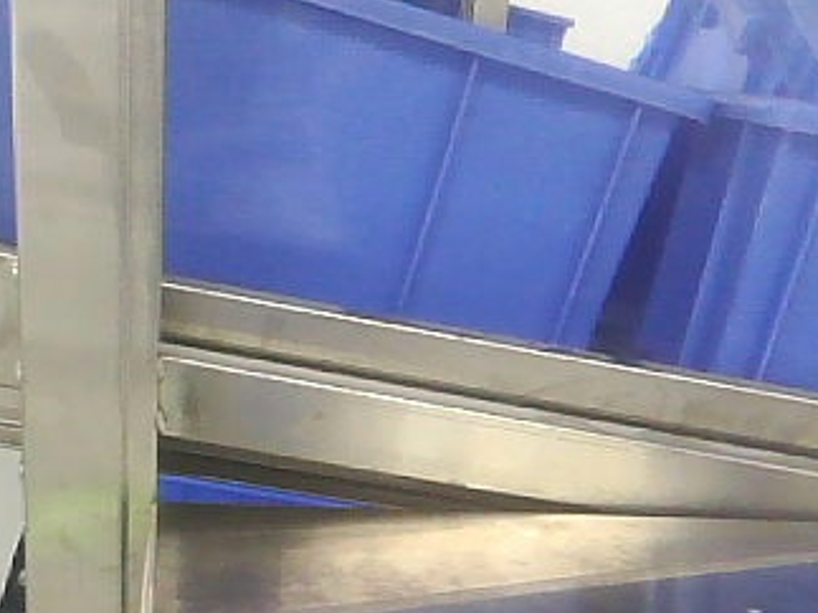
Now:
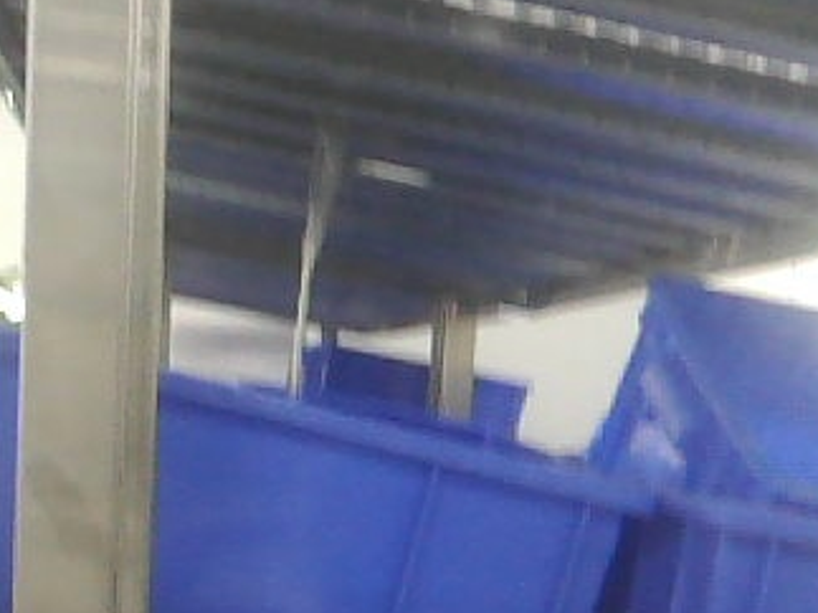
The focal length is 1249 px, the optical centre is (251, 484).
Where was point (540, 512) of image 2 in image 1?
[586, 117]
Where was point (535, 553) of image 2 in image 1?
[577, 163]
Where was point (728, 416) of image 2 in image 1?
[801, 7]
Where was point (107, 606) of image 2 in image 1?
[117, 203]
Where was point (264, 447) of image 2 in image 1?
[286, 38]
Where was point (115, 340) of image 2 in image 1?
out of view
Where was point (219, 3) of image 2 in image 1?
out of view
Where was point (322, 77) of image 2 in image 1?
out of view
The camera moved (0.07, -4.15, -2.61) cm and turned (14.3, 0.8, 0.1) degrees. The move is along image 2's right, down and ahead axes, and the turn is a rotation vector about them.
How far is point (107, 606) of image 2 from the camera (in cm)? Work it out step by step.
Same point in image 1: (117, 203)
Lens distortion: small
Without the rotation = (117, 203) rotated by (-14.3, -0.8, -0.1) degrees = (102, 519)
Parallax in y = 519 − 606 = -87 px
Pixels from centre = 519 − 484 = 35 px
Depth = (focal length × move down − pixels from centre × move ahead) / parallax = (1249 × (-4.15) − 35 × (-2.61)) / (-87) = (-5183.35 − (-91.35)) / (-87) = -5092 / (-87) = 58.5 cm
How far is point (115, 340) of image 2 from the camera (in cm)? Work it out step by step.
Same point in image 1: out of view, so can't triangulate
Depth ≈ 58.3 cm
